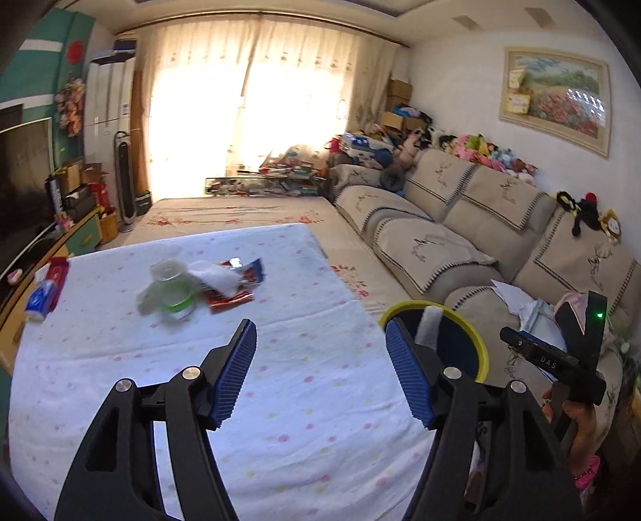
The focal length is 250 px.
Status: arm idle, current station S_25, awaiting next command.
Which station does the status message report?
The status message reports station S_25.
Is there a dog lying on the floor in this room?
No, there is no dog in view.
What's the as-the-crow-flies distance from point x=321, y=172 to the point located at x=280, y=400? Measure in mm.
2725 mm.
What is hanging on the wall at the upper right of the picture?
It is a framed painting of a landscape with flowers.
Between the bin located at x=478, y=344 and the crumpled tissue located at x=218, y=278, what's the distance? Measure in mm.
490 mm.
Let me know the depth of the point located at x=280, y=400. Measure in mm.
233 mm.
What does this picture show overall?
It shows a living room with a cloth-covered table in front, black gripper jaws at the bottom edge, a long sofa along the right and a bright curtained window at the back.
